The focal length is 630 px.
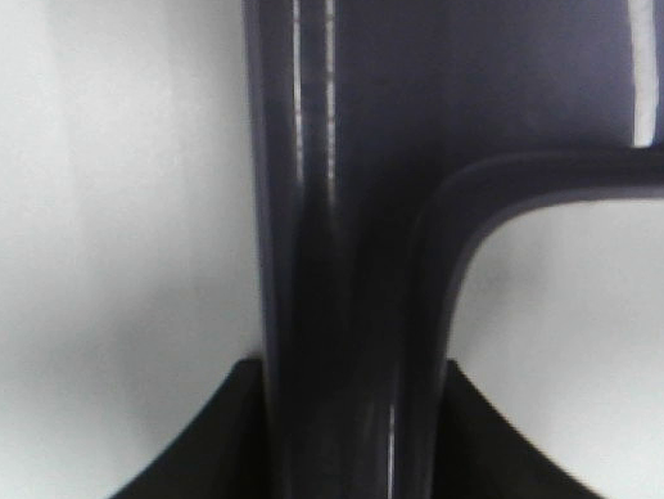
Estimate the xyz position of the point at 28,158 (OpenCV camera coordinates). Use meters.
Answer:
(-0.057, -0.017, 0.121)

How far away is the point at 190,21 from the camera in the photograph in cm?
11.5

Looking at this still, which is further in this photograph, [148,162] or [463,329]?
[463,329]

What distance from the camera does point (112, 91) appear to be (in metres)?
0.118

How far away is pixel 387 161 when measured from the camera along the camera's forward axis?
12.0 cm

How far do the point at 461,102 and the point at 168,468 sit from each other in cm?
8.0

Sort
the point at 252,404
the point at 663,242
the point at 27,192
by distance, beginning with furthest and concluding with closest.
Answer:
the point at 663,242 → the point at 27,192 → the point at 252,404

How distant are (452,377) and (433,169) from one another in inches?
1.57

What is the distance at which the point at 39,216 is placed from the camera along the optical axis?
0.125 meters

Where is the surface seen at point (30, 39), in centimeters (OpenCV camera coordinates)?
(-5.3, -3.7, 11.4)

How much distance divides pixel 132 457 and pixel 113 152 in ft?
0.223

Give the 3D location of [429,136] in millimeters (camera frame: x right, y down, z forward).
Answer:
(19, -21, 120)

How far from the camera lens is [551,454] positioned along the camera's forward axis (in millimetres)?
161

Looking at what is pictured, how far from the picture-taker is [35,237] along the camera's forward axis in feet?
0.413

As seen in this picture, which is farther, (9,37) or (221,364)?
(221,364)

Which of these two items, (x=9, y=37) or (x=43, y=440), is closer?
(x=9, y=37)

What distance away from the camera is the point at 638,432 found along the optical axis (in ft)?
0.530

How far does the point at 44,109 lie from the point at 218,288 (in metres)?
0.047

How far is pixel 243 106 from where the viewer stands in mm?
120

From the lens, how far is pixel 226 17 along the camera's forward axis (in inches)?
4.50

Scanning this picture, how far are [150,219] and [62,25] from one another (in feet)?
0.125

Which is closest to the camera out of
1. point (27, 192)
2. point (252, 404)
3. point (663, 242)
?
point (252, 404)

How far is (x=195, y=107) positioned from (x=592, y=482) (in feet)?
0.445
